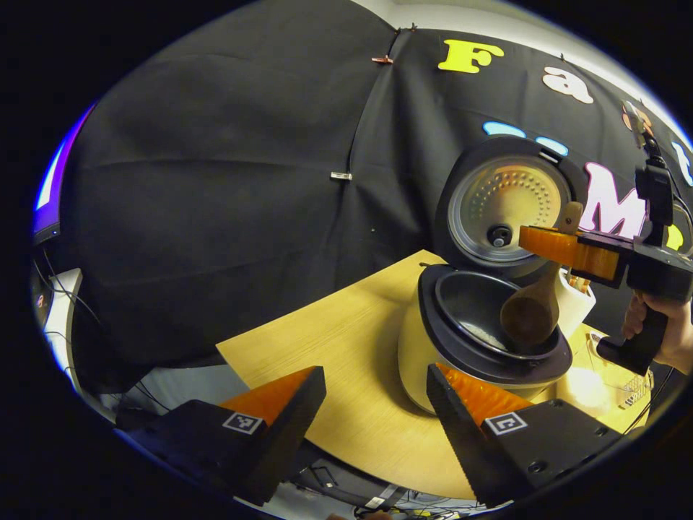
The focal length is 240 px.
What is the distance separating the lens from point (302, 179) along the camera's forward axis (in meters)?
0.771

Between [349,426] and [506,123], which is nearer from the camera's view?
[349,426]

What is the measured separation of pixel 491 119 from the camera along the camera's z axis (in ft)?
1.906

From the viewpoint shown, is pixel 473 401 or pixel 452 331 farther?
pixel 452 331

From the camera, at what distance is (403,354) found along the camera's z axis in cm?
27.0

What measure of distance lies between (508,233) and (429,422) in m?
0.336

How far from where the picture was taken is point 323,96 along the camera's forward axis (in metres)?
0.630

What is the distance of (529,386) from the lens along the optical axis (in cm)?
13.7

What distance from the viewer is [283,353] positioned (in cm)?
30.8

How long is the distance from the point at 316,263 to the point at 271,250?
27.9 cm

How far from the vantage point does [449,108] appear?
0.668 m

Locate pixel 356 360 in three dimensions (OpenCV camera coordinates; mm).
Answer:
(12, 173, 319)

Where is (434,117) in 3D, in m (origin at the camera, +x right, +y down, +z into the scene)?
(0.328, -0.662, 0.715)

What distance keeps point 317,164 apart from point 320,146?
0.081 m

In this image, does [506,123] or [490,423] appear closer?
[490,423]

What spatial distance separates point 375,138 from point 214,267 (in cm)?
84.6

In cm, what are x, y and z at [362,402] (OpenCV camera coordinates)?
(1.4, 21.1, 24.8)

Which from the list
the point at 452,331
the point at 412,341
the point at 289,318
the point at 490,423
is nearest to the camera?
the point at 490,423

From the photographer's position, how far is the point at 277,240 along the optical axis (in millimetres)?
800

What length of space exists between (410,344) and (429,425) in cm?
14.0

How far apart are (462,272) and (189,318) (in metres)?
0.771

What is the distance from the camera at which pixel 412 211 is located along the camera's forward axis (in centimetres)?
85.5

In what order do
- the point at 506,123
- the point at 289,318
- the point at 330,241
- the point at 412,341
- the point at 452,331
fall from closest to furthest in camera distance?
the point at 452,331
the point at 412,341
the point at 289,318
the point at 506,123
the point at 330,241
